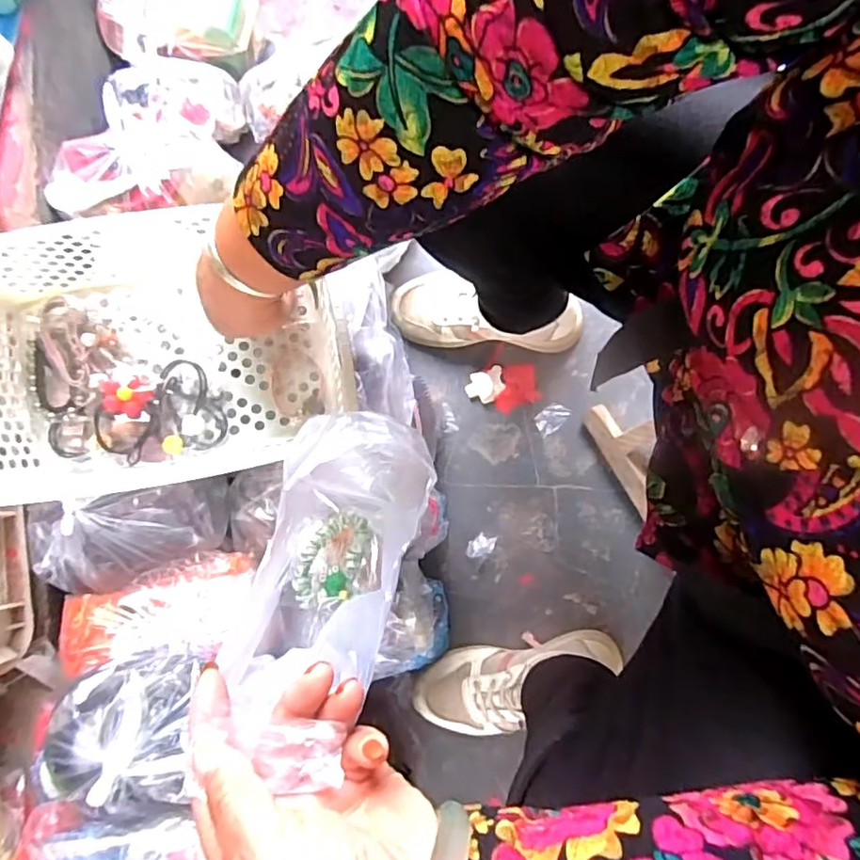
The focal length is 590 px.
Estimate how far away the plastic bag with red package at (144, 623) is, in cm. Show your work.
Endpoints: (59, 625), (244, 592)
Physical size ≈ 16.2 cm
Size in pixels = √((244 - 59)² + (625 - 592)²) = 188 px
Depth = focal length · physical size / size in pixels = 590 · 16.2 / 188 = 50.8 cm
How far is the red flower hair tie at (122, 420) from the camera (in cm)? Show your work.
Endpoints: (132, 378), (132, 463)
Physical size ≈ 7.1 cm
Size in pixels = 463 - 378 = 85 px
Depth = focal length · physical size / size in pixels = 590 · 7.1 / 85 = 49.3 cm
